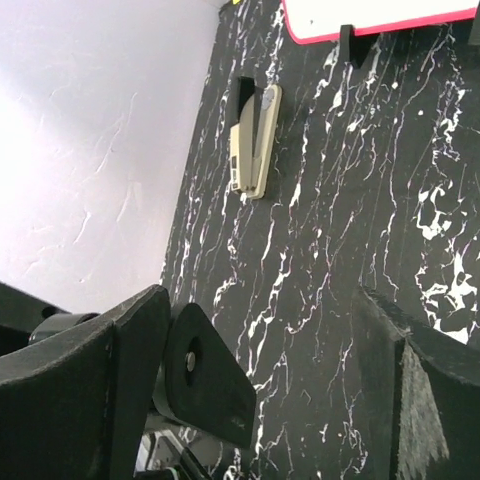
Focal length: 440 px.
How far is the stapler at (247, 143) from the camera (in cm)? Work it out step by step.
Physical size ≈ 13.8 cm
Endpoints: (239, 192), (257, 87)
Size in pixels = √((257 - 239)² + (192 - 87)²) = 107 px
Distance from the camera = focal length × physical size / size in pixels = 440 × 13.8 / 107 = 56.7 cm
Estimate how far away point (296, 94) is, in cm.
53.0
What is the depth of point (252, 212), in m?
0.558
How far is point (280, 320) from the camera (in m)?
0.460
